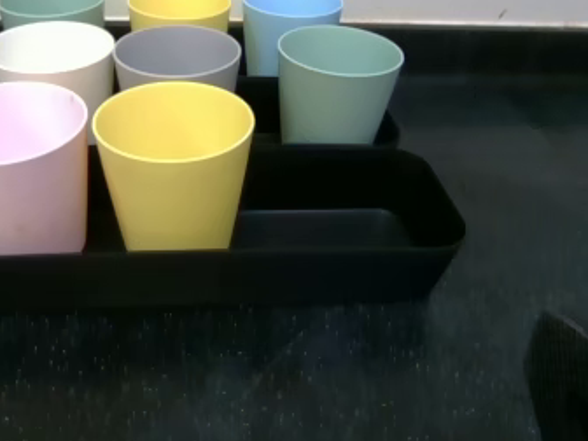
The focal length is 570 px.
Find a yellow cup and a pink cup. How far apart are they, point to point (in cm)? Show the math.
Yellow cup: pixel (174, 126), depth ≈ 31.7 cm
Pink cup: pixel (2, 135), depth ≈ 30.1 cm
Offset in the image plane ≈ 9.0 cm
Depth offset = 31.7 − 30.1 = 1.6 cm
Total distance = √(offset in the image plane² + depth offset²) = √(9.0² + 1.6²) = 9.1 cm
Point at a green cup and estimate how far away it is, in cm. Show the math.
Position in the image: (321, 118)
Opposite edges: (279, 84), (394, 84)
Apparent size = 394 − 279 = 115 px
True size ≈ 7.2 cm
Depth = focal length × true size ÷ apparent size = 570 × 7.2 ÷ 115 = 35.7 cm
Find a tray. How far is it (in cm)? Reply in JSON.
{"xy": [349, 231], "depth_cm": 34.8}
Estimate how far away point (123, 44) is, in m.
0.37
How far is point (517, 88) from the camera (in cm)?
54.5
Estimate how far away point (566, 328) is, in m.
0.09
